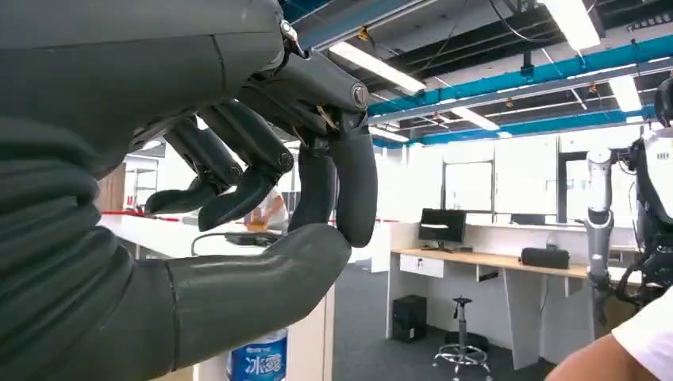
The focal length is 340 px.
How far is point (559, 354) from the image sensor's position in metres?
2.112

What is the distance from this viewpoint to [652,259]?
4.383ft

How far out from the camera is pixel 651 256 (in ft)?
4.394

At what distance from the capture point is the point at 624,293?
1.452m

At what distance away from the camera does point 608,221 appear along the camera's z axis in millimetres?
1421
